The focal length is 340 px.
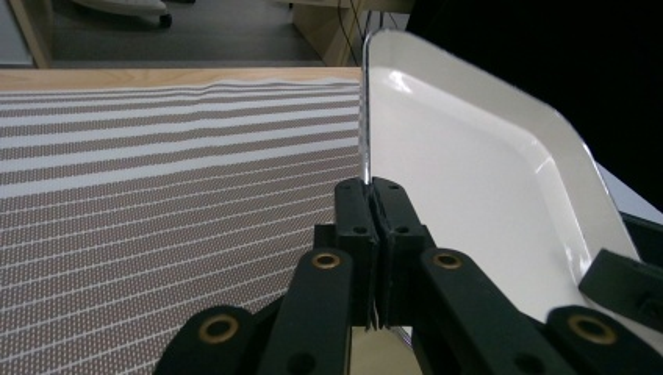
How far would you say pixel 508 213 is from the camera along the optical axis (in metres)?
0.180

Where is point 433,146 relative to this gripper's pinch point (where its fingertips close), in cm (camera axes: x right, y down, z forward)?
(4.6, -3.0, 7.2)

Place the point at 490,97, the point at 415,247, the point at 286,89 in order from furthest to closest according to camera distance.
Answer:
1. the point at 286,89
2. the point at 490,97
3. the point at 415,247

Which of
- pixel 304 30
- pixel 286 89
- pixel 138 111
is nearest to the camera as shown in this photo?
pixel 138 111

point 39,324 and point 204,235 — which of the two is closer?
point 39,324

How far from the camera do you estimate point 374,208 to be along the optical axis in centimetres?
9.3

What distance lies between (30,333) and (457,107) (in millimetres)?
258

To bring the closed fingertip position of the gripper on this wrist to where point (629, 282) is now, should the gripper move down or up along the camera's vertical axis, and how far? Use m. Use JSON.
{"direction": "down", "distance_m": 0.028}

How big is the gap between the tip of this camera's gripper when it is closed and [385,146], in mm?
67

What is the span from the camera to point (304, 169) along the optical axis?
28.9cm

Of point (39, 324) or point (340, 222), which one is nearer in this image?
point (340, 222)

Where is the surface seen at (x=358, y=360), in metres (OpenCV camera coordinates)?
(0.015, 0.098, 0.192)

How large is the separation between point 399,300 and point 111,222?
0.205 metres

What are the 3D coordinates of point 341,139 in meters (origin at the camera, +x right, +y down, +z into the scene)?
(0.009, -0.046, 0.330)

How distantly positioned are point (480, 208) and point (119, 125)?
0.270 metres

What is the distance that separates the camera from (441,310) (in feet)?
0.198

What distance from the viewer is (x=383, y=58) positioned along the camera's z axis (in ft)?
0.648

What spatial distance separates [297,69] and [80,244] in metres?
0.328

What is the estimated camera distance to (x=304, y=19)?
182.5cm

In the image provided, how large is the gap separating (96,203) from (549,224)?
0.900 ft

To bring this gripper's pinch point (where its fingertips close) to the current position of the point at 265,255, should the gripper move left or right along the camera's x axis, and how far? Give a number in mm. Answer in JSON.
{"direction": "left", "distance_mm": 54}

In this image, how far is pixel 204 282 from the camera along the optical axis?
0.661 feet

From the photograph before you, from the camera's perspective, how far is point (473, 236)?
163 mm

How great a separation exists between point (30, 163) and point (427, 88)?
265 mm

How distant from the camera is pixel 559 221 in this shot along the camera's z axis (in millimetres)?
187

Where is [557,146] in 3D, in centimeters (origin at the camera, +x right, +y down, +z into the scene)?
(13.8, -2.5, 20.6)

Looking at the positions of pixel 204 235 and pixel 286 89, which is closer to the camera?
pixel 204 235
